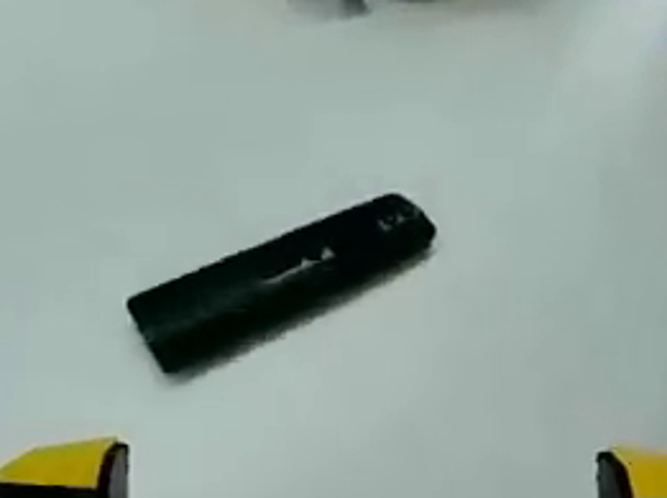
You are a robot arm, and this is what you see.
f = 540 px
Q: Should the operator aim the camera further left or right to push the black remote out of the frame sooner?
A: Right.
Q: Suppose the planner mirrors the frame horizontally. Which side, left or right, holds the black remote?
A: Right.
